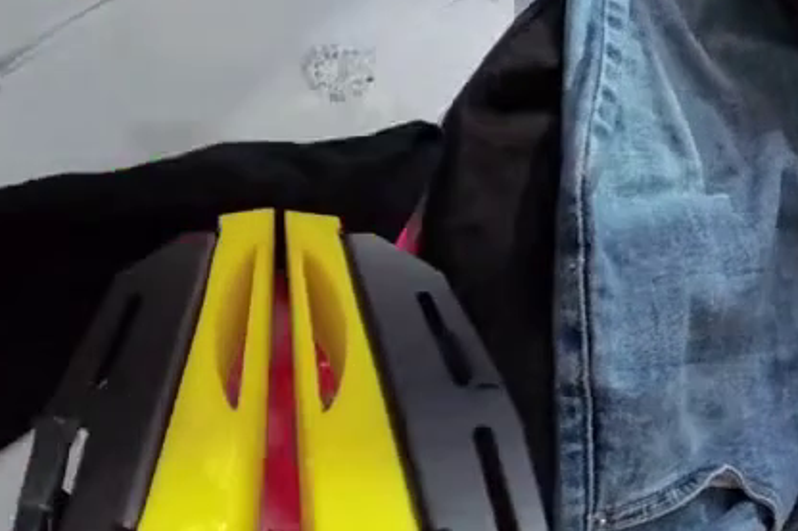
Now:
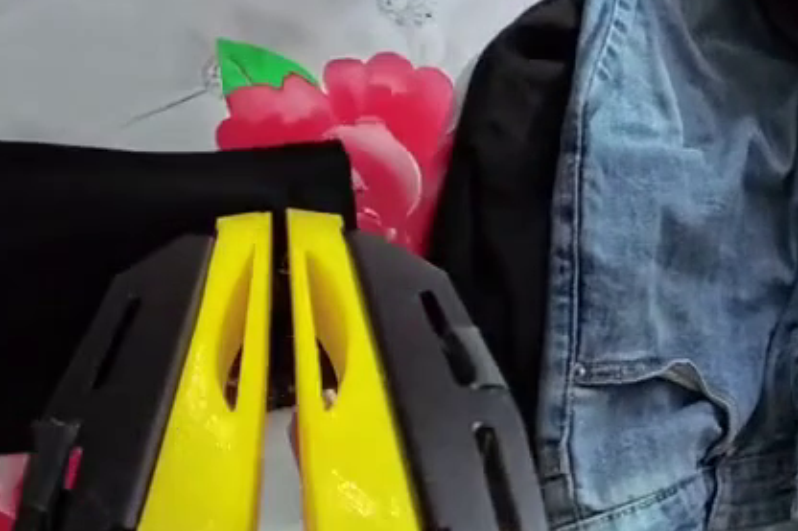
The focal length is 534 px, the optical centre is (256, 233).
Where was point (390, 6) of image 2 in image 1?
[320, 77]
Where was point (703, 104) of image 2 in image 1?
[719, 124]
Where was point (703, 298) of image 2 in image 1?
[739, 376]
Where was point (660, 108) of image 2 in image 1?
[672, 145]
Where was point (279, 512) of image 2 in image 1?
out of view
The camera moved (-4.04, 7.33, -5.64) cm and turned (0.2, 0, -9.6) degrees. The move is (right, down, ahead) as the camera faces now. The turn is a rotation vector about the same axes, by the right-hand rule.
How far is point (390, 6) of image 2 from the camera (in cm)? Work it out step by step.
Same point in image 1: (320, 77)
Lens distortion: too large to triangulate
Depth by eye ≈ 31.9 cm
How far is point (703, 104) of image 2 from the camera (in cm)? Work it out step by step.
Same point in image 1: (719, 124)
Lens distortion: too large to triangulate
Depth by eye ≈ 29.0 cm
